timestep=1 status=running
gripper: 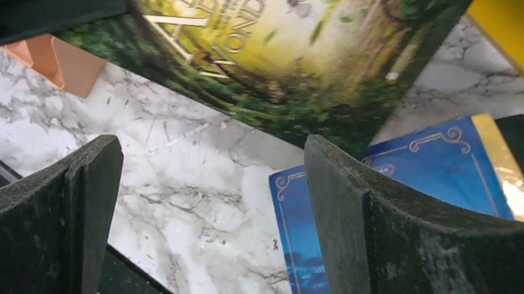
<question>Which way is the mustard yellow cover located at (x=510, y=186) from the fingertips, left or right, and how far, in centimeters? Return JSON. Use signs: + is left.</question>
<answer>{"left_cm": -18.5}</answer>
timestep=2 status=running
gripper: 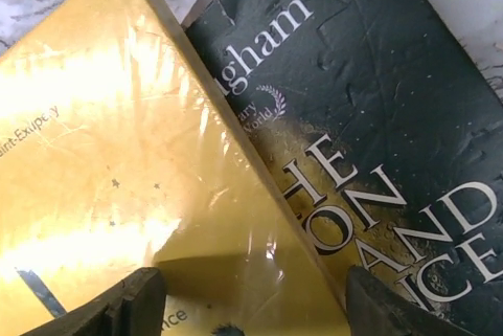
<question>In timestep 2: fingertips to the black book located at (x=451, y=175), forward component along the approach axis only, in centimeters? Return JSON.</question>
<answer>{"estimate_cm": 1.3}</answer>
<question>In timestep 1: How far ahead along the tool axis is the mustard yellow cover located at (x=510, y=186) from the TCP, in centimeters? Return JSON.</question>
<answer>{"estimate_cm": 2.9}</answer>
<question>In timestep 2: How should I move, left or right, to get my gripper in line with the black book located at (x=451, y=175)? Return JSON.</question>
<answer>{"estimate": "right"}</answer>
